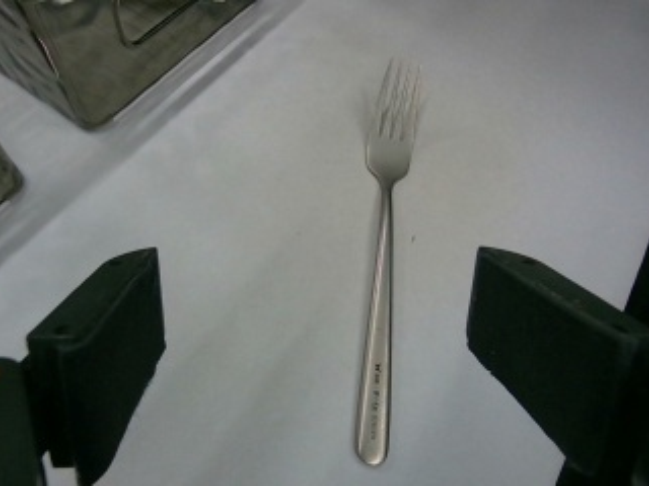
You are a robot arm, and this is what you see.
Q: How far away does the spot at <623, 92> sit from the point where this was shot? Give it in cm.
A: approximately 28.7 centimeters
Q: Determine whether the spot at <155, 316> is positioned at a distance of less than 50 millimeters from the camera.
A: no
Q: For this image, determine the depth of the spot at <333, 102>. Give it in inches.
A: approximately 9.8 inches
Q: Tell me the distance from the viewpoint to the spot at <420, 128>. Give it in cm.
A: approximately 25.1 centimeters
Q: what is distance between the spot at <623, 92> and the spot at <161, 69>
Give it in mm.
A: approximately 277 millimeters
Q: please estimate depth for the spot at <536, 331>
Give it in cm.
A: approximately 8.2 centimeters
